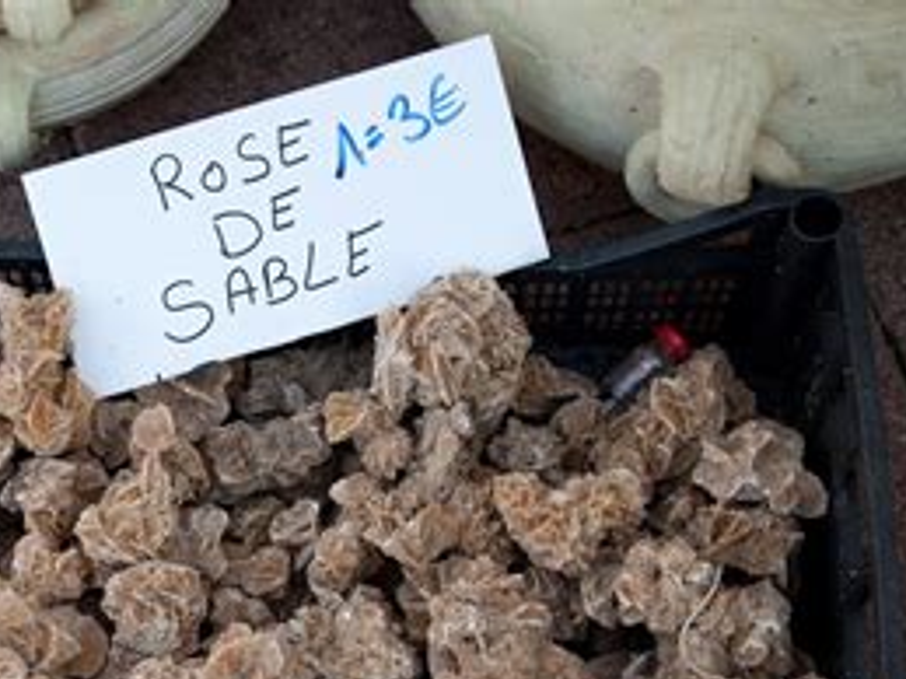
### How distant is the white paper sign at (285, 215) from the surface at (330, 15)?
approx 0.25 m

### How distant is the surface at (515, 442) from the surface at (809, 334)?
approx 0.14 m

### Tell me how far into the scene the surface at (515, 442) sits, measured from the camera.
1.41 m.

